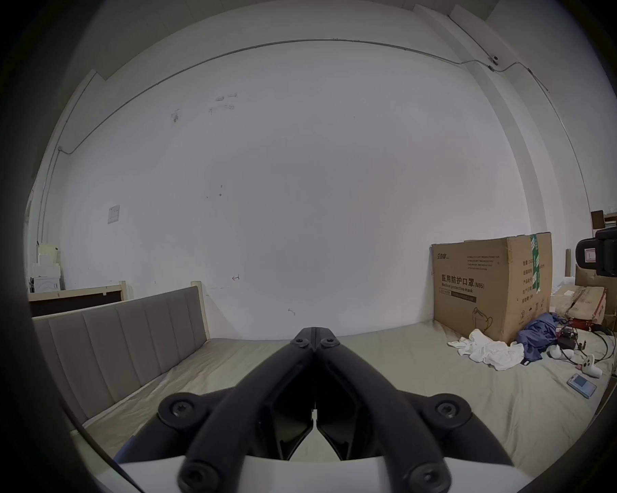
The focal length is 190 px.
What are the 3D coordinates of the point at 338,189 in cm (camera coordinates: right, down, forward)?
(18.1, -34.6, 113.4)

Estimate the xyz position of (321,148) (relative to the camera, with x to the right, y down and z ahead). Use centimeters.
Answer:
(7.9, -64.3, 115.2)

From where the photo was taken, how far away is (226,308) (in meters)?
1.127

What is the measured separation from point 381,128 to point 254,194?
0.995 metres

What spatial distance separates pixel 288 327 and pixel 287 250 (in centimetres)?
46.9

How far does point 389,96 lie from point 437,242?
3.937ft

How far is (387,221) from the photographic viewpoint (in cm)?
111.2

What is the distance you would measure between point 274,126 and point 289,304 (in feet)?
3.927

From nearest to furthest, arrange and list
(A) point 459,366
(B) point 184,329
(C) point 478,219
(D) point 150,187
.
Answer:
1. (A) point 459,366
2. (B) point 184,329
3. (C) point 478,219
4. (D) point 150,187

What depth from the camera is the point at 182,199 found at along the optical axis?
117.8 centimetres

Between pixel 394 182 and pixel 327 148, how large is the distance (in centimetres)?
48.9

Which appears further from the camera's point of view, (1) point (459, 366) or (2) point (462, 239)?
(2) point (462, 239)

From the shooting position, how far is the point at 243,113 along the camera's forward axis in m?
1.193

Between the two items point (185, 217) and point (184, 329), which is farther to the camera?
point (185, 217)

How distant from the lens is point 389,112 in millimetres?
1141

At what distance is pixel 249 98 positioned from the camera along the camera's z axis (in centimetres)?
120.0

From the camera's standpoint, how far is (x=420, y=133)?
1121 mm

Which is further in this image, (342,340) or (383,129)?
(383,129)

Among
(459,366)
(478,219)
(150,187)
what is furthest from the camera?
(150,187)

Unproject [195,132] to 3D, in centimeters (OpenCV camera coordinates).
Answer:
(-92.1, -91.8, 120.4)

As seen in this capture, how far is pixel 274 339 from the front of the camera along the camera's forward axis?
1100 millimetres

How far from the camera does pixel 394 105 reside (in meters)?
1.140

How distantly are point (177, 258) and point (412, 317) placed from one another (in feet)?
5.371
